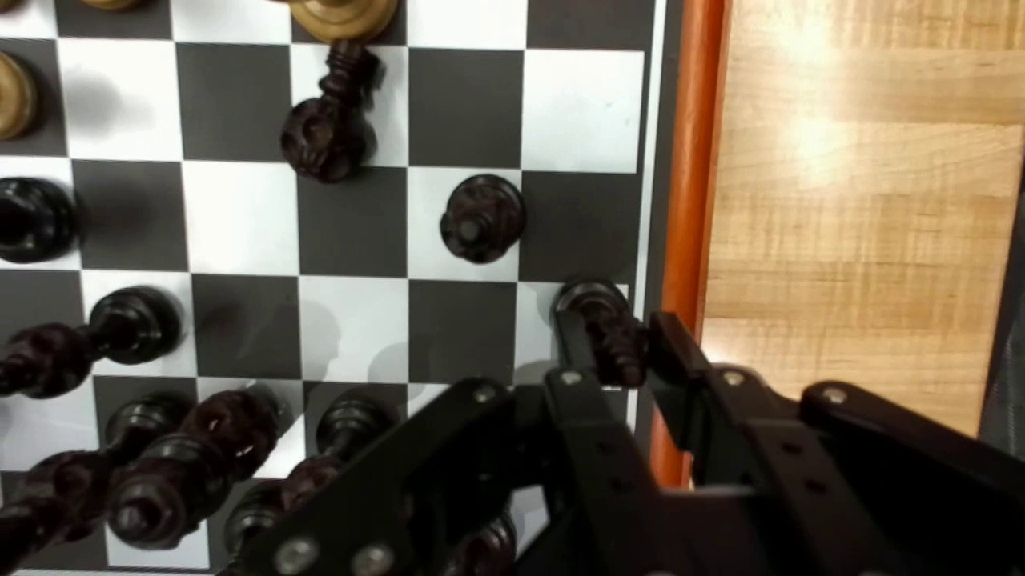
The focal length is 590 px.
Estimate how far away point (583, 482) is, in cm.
8.7
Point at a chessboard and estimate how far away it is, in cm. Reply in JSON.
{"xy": [332, 302], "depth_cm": 21.4}
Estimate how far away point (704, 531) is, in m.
0.085
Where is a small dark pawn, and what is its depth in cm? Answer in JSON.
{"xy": [329, 133], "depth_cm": 18.0}
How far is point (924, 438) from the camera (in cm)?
10.5
